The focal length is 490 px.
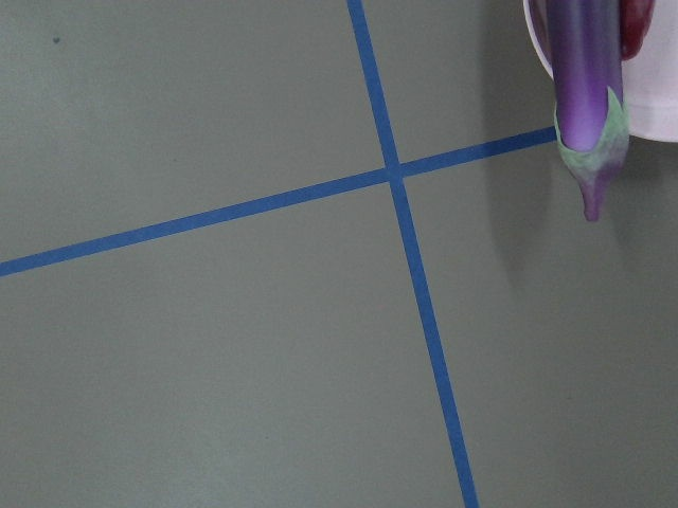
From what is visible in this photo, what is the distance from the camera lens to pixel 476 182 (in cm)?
34.5

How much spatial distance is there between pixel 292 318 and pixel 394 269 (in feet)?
0.271

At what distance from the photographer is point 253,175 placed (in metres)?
0.356

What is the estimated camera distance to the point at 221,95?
0.354 meters

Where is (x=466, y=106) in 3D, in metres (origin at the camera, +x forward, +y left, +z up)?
(0.343, -0.089, 0.105)

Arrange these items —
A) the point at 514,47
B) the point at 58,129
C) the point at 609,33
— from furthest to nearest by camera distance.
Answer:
the point at 58,129 → the point at 514,47 → the point at 609,33

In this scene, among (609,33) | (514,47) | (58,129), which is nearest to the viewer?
(609,33)

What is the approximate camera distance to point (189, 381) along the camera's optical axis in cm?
36.9

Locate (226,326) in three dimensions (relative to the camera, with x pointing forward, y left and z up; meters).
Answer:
(0.365, 0.084, -0.052)

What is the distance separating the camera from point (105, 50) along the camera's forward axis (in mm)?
358

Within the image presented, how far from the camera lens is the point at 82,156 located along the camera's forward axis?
14.33 inches

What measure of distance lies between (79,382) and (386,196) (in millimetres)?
272

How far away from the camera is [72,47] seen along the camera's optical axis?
1.181ft

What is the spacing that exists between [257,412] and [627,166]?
12.43 inches

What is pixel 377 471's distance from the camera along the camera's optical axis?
0.363m

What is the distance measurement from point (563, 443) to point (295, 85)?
0.320 meters

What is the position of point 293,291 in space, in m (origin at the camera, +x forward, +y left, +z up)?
(0.360, 0.033, -0.026)

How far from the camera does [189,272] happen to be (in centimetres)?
36.4

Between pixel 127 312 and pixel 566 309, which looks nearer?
pixel 566 309

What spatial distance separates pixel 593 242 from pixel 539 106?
0.102 m

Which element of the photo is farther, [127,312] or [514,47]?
[127,312]

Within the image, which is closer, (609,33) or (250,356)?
(609,33)

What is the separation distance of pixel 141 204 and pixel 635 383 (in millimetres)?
377
